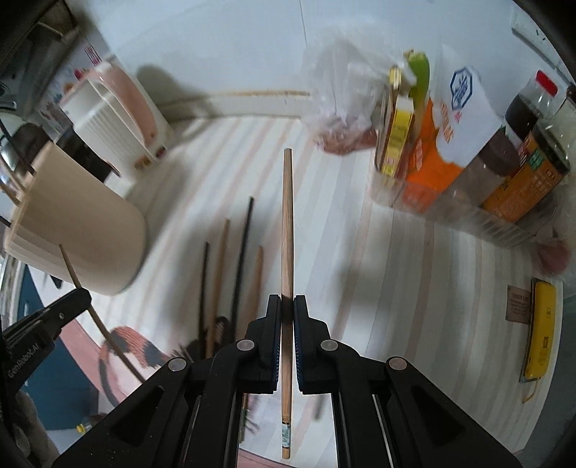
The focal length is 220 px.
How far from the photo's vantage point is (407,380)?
0.185 ft

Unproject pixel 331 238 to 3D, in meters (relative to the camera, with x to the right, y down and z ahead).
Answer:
(0.052, -0.007, 0.252)

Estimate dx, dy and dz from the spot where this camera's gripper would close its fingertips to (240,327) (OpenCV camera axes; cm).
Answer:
(-5.2, 5.5, 10.1)

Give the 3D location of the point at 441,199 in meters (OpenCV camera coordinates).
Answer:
(0.165, -0.048, 0.191)

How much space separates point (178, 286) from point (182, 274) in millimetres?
17

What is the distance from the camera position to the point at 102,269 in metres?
0.21

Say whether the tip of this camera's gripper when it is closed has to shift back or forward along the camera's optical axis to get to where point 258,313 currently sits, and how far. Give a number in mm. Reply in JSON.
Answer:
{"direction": "forward", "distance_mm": 104}

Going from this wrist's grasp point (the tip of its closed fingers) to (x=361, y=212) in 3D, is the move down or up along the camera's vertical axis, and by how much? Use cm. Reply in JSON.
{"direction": "up", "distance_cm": 7.5}

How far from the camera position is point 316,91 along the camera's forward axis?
26.8cm

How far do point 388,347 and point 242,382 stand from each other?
193 millimetres

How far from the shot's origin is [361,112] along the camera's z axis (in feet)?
0.83

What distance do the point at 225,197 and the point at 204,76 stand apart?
0.24 metres

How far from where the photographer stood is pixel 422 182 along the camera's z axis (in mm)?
199

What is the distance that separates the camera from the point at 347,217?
25.8 centimetres

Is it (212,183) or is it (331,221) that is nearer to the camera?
(331,221)

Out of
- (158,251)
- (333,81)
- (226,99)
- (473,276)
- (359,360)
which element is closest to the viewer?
(359,360)

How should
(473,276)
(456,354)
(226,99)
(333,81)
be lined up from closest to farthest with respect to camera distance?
(456,354) → (473,276) → (333,81) → (226,99)

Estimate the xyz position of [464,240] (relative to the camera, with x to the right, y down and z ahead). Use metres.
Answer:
(0.235, -0.006, 0.223)

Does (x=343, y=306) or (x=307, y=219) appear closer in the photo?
(x=343, y=306)

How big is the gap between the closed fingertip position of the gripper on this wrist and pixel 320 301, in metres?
0.11

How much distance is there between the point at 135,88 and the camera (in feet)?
0.65

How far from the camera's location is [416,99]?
0.16m

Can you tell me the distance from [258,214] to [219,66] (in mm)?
271

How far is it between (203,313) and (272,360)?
0.639ft

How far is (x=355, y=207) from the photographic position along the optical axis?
0.26 metres

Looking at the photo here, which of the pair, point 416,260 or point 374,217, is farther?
point 374,217

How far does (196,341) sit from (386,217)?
0.893 ft
